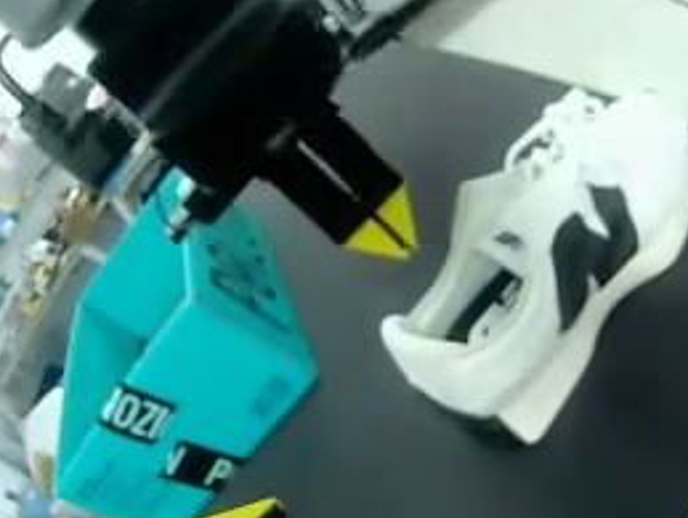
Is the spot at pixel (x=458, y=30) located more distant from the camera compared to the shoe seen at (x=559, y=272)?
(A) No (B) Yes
(B) Yes
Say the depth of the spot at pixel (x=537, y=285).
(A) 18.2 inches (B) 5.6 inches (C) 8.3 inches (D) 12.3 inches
(D) 12.3 inches
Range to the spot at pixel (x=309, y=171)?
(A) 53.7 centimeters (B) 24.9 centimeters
(B) 24.9 centimeters
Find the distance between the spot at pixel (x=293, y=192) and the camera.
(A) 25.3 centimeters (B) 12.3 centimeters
(A) 25.3 centimeters
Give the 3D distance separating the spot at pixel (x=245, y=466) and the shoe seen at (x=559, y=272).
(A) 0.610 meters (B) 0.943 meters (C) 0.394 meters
(C) 0.394 meters
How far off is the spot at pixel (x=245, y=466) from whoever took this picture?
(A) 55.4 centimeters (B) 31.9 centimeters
(A) 55.4 centimeters
